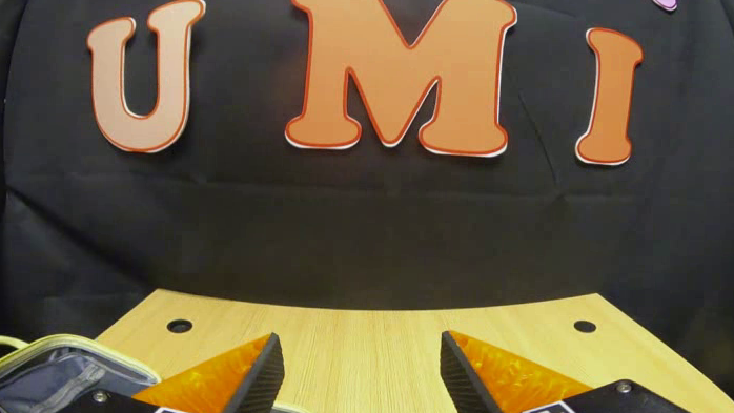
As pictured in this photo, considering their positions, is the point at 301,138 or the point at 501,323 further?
the point at 501,323

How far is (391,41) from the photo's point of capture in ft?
1.53

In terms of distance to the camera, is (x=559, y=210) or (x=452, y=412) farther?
(x=559, y=210)

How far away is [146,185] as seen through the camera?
548mm

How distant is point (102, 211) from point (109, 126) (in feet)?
0.71

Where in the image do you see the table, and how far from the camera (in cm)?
(361, 401), 43.2 cm

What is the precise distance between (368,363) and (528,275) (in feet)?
1.23

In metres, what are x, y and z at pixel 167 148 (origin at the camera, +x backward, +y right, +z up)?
(-0.520, -0.355, 0.114)

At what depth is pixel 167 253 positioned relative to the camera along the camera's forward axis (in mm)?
613

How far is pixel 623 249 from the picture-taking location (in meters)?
0.61

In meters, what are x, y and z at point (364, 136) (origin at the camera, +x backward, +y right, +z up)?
(-0.525, -0.004, 0.127)

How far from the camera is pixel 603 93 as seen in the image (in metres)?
0.49

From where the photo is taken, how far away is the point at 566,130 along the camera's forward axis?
520 millimetres

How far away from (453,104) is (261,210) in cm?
38.4

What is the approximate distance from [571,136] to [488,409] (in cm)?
59.3

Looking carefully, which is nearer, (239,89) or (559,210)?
(239,89)

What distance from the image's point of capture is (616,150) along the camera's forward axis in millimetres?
531

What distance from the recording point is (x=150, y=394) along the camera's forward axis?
0.270 feet
